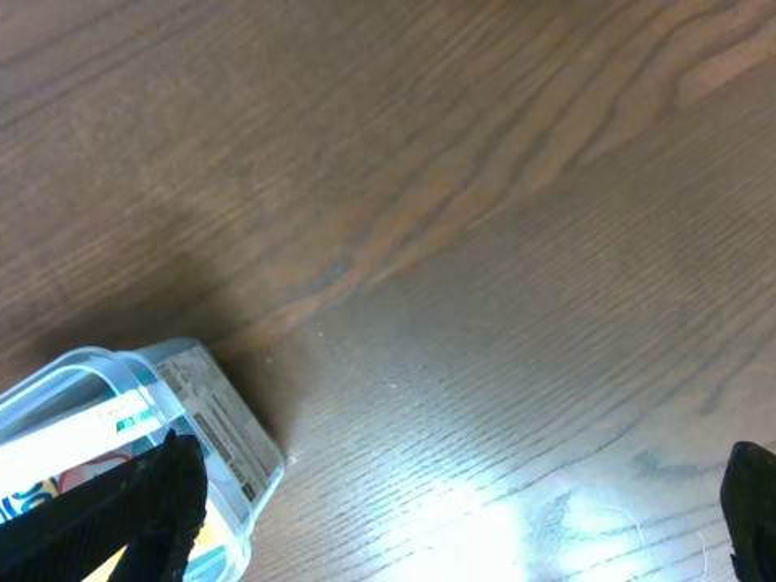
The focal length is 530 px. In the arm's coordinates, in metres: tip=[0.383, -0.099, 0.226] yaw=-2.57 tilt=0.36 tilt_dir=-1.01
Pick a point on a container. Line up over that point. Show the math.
Container: at (170, 372)
Where the gripper would land: (462, 319)
Gap right in the picture ≈ -0.152 m
Gap up in the picture ≈ -0.021 m
Picture right, in the arm's axes = (cos(yaw), sin(yaw)) = (cos(-2.57), sin(-2.57)) = (-0.841, -0.541)
Picture up, in the arm's axes = (-sin(yaw), cos(yaw)) = (0.541, -0.841)
Move = gap right × picture right + gap up × picture up = -0.152 × (-0.841, -0.541) + (-0.021) × (0.541, -0.841) = (0.116, 0.100) m
New position = tip + move = (0.383, -0.099) + (0.116, 0.100) = (0.499, 0.001) m
Length of the move = √(0.116² + 0.100²) = 0.153 m
Lined up already (within 0.02 m)? 0.153 ≥ 0.02, so no
